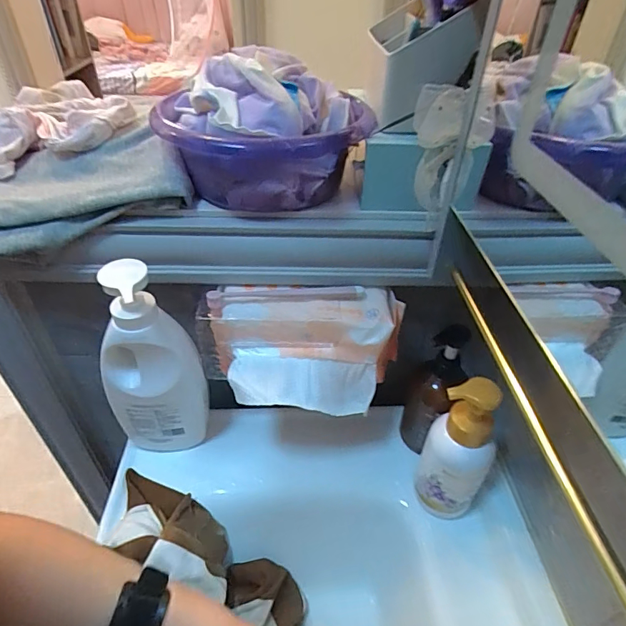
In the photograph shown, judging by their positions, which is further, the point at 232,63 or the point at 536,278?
the point at 536,278

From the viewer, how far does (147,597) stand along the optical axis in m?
0.322

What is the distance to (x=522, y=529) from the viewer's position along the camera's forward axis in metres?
0.507

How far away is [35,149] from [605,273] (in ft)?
2.349

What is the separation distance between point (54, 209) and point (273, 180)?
237mm

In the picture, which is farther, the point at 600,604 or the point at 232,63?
the point at 232,63

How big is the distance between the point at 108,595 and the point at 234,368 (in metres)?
0.248

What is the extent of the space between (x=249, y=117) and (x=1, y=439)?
1.709m

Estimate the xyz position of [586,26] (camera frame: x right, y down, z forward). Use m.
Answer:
(1.087, -1.141, 1.718)

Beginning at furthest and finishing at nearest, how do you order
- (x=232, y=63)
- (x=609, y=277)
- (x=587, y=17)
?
(x=587, y=17) > (x=609, y=277) > (x=232, y=63)

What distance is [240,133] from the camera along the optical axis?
42.2 centimetres

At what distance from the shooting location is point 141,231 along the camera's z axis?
0.493 m

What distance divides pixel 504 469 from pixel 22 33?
71.10 inches

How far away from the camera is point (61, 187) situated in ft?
1.593

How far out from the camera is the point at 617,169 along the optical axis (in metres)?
0.474

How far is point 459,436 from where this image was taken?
0.463 metres

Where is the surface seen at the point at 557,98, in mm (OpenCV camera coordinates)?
(268, -235, 473)

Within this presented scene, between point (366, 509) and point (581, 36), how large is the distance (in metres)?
2.089

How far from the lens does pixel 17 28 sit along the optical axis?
1.357 meters

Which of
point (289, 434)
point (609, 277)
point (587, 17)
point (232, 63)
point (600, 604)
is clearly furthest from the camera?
point (587, 17)

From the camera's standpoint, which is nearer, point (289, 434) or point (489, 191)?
point (489, 191)

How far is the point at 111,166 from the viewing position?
0.500 metres

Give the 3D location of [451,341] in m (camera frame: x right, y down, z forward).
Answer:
(0.161, 0.034, 0.500)
